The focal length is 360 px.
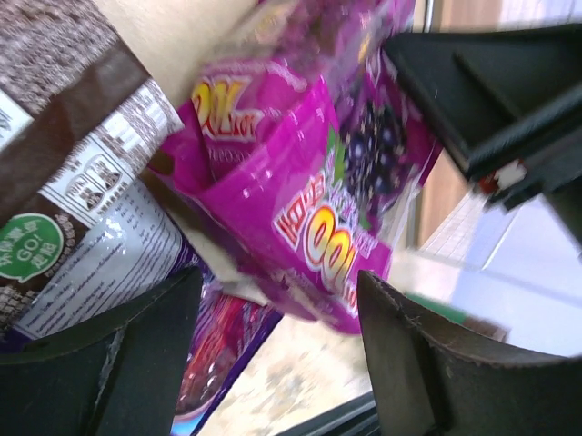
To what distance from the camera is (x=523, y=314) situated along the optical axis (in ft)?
2.121

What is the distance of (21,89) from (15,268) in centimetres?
4.0

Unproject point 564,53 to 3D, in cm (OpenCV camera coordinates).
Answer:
(10.7, -6.7, 14.0)

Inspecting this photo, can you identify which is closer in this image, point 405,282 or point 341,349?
point 341,349

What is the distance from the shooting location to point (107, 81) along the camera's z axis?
8.5 cm

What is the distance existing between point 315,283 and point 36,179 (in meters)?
0.095

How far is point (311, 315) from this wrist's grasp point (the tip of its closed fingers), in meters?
0.034

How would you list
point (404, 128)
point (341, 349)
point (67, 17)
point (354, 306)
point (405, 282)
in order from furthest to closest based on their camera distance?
point (405, 282), point (341, 349), point (404, 128), point (354, 306), point (67, 17)

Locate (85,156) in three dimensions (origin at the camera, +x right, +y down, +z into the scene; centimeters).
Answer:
(-5.3, -1.6, 8.8)

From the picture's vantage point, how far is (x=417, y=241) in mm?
392

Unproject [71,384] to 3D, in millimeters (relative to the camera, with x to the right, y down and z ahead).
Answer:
(-41, 30, 63)

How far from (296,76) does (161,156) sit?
0.049 metres

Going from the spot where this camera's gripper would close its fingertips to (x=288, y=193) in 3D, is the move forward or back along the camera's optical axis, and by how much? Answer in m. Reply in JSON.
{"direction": "back", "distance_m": 0.035}

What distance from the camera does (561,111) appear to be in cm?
13.1

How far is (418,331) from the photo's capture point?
8.4 centimetres

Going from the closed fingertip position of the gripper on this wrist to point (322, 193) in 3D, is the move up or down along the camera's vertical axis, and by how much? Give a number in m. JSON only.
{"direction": "up", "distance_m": 0.034}

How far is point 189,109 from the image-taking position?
0.122m

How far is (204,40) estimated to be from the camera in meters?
0.145

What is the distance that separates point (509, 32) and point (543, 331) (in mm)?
655

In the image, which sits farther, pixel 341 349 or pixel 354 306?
pixel 341 349

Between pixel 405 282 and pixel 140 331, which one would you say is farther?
pixel 405 282

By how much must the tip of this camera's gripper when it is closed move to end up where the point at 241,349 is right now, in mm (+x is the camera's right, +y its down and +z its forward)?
(-18, 37, 21)

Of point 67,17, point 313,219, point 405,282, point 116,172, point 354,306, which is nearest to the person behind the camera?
point 67,17

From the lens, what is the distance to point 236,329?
0.554ft

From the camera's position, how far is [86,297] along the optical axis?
0.104 m

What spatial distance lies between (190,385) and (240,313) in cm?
4.3

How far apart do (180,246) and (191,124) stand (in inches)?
1.80
